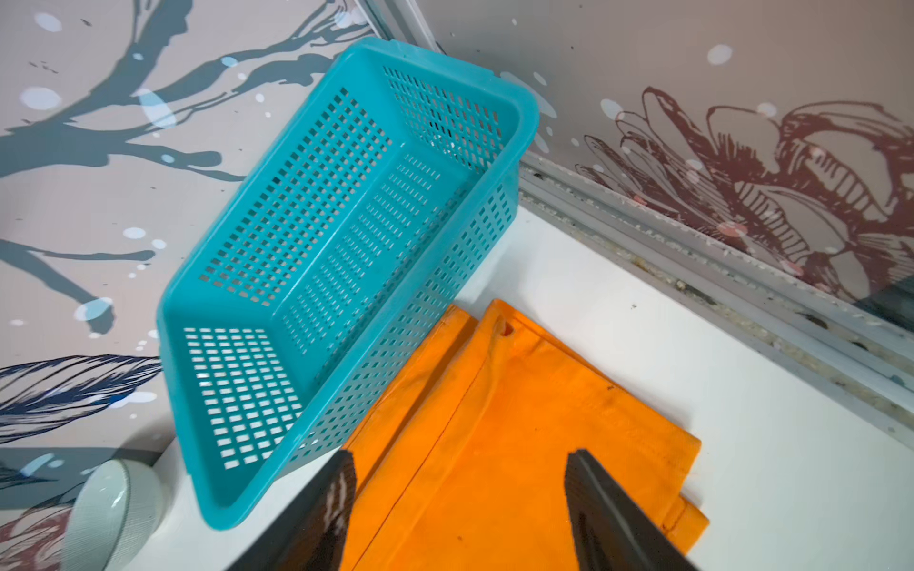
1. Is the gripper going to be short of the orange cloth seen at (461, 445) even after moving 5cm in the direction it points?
Yes
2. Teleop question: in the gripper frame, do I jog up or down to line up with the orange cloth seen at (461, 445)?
Down
